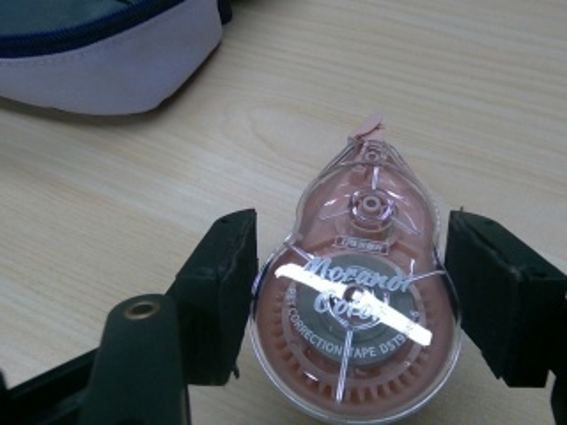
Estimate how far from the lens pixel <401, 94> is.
about 7.5 in
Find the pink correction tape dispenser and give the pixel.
<355, 310>
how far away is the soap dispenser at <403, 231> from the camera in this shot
soap dispenser not found
